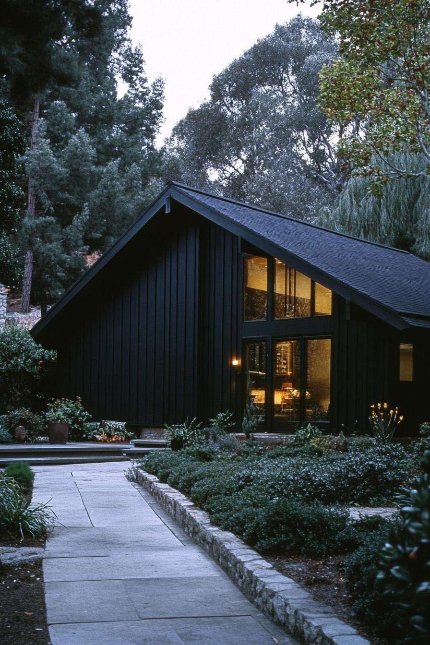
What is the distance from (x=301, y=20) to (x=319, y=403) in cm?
3361

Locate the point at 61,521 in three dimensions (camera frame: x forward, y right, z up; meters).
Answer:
(7.41, -1.60, -2.07)

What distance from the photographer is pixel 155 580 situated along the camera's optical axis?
17.0 ft

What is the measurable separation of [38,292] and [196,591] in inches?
1167

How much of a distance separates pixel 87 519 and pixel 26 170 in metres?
26.9

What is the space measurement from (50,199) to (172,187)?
17907mm

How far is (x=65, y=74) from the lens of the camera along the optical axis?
9516 millimetres

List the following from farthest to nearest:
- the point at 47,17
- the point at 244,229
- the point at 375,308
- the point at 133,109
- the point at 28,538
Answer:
the point at 133,109, the point at 244,229, the point at 375,308, the point at 47,17, the point at 28,538

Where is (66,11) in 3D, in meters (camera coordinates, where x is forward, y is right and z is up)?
(8.08, -1.68, 3.52)

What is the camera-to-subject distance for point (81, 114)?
3656 centimetres

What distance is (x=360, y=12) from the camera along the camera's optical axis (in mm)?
13258

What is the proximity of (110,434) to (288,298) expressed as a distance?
6281 millimetres

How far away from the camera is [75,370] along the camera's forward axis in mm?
20625

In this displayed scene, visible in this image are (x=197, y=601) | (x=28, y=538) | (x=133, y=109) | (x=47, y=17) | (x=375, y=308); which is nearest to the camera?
(x=197, y=601)

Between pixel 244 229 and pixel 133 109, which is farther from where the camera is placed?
pixel 133 109

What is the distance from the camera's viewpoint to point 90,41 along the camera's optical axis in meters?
36.2

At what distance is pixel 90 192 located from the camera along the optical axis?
34000mm

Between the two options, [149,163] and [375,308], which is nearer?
[375,308]

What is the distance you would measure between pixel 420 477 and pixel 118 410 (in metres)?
17.3

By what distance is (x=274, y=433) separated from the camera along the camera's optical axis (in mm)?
15789

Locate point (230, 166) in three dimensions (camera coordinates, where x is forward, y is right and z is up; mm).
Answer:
(42625, 903, 9305)

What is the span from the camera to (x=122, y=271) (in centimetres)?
1952

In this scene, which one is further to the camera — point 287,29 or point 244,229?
point 287,29
